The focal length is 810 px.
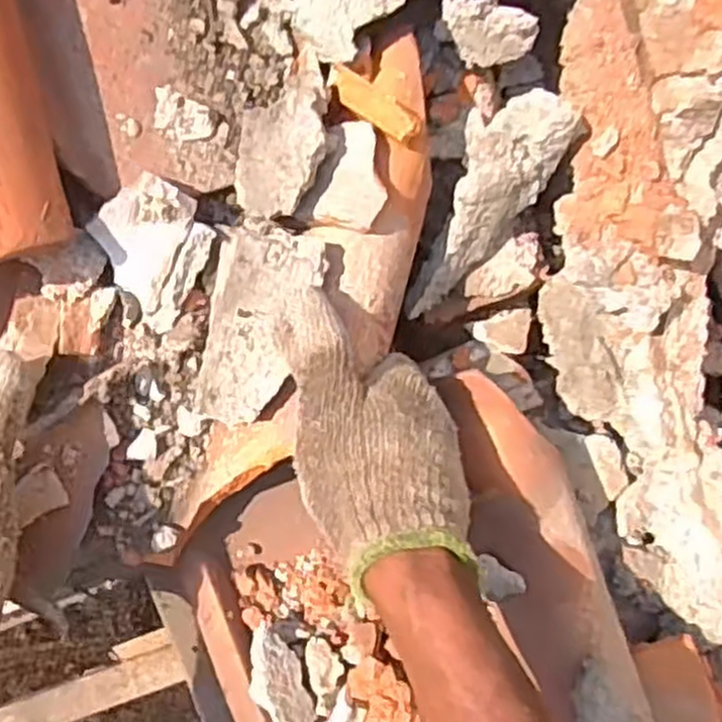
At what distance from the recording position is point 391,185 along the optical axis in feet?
1.346

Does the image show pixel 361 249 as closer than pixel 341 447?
No

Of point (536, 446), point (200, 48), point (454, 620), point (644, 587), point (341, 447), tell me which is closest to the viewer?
point (454, 620)

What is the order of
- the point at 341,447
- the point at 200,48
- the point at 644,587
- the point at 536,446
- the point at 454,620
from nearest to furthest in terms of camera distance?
the point at 454,620
the point at 341,447
the point at 200,48
the point at 536,446
the point at 644,587

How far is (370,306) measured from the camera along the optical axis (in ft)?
1.342

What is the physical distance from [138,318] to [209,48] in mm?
139

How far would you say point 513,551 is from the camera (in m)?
0.459

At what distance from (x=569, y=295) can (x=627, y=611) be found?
202 millimetres

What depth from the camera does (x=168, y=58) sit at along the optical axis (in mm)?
400

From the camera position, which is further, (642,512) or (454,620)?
(642,512)

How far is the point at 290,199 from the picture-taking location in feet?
1.252

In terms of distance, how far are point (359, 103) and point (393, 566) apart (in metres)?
0.218

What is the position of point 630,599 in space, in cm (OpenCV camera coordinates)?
(16.5, 15.1, 53.3)

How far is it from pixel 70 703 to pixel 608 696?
0.832m

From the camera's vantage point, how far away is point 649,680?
509mm

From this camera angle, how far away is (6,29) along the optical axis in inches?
13.34

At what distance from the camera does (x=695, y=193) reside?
47.5 centimetres

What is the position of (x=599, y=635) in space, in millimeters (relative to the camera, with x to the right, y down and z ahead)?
(125, 149, 454)

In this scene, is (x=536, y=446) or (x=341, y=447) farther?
(x=536, y=446)

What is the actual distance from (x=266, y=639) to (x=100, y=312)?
192 millimetres

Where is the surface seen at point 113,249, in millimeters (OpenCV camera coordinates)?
(-122, -54, 385)

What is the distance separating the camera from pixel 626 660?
1.549ft

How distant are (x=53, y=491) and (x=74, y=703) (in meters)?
0.809
